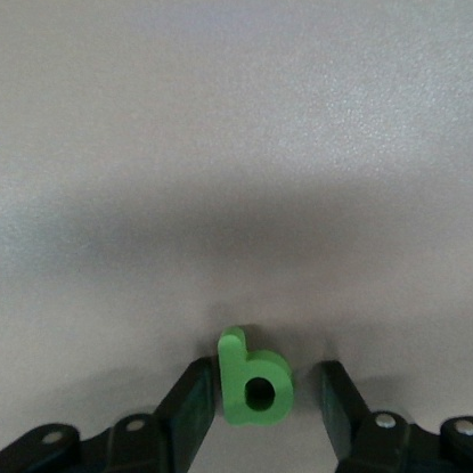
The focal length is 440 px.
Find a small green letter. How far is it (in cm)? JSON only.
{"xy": [257, 385], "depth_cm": 15.4}
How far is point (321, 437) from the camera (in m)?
0.155
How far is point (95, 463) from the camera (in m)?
0.106
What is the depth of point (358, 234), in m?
0.147
